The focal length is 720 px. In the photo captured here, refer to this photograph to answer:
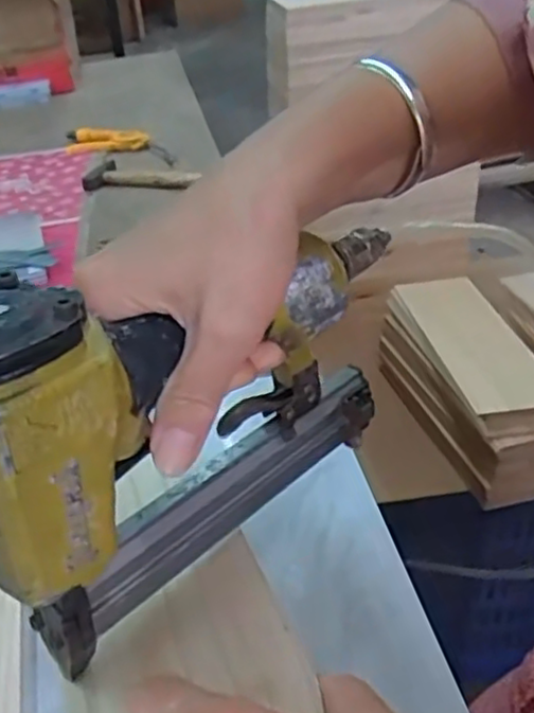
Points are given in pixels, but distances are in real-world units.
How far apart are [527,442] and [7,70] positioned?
113.9cm

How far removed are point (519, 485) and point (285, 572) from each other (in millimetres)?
463

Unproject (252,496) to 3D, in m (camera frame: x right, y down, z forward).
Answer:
(-0.008, 0.068, 0.355)

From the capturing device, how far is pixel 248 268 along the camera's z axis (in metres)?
0.27

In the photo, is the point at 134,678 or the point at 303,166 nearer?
the point at 303,166

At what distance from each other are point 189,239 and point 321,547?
239mm

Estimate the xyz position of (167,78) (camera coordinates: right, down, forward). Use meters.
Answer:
(-0.208, -0.583, 1.471)

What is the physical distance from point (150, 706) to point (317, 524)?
20.5 centimetres

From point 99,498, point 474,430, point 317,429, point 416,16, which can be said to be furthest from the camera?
point 416,16

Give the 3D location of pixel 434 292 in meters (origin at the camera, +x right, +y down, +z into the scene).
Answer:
(0.200, -0.077, 0.885)

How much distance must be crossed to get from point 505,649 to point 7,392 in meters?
1.08

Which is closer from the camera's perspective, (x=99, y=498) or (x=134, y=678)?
(x=99, y=498)

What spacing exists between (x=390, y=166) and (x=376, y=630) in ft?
0.80

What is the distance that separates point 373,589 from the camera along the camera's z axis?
0.42m

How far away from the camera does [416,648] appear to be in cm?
38.9

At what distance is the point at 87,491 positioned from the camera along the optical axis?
0.790ft

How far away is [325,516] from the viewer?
0.45 metres

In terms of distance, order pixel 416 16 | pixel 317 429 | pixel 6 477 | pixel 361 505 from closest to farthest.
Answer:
pixel 6 477
pixel 317 429
pixel 361 505
pixel 416 16

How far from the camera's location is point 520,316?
3.356 ft

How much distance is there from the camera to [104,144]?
106.9 centimetres

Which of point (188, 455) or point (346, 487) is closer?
point (188, 455)

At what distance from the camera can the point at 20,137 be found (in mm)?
1339

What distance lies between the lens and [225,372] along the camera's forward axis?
26.6cm
